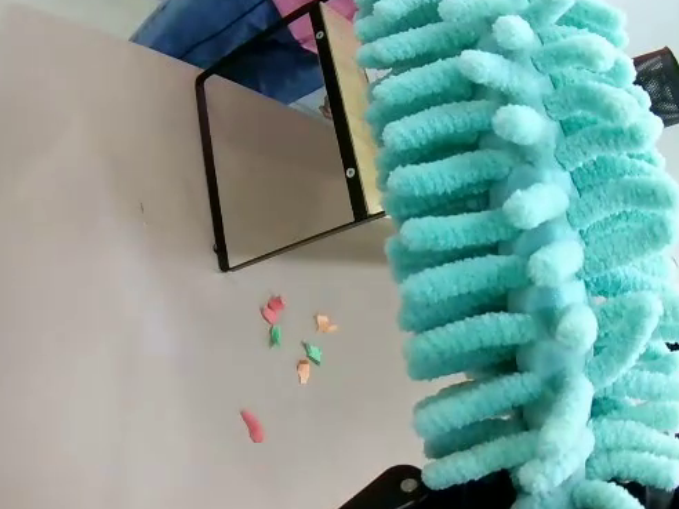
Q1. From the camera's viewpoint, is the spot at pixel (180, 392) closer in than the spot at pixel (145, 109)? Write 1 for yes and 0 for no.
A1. 1

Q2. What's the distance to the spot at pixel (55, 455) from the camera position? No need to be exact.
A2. About 27 cm.

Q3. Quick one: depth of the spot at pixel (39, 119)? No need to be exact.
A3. About 33 cm.

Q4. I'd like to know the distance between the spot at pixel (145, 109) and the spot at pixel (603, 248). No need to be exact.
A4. About 46 cm.

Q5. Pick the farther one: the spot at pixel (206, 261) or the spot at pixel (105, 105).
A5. The spot at pixel (206, 261).

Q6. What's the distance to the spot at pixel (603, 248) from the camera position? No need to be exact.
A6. About 9 cm.

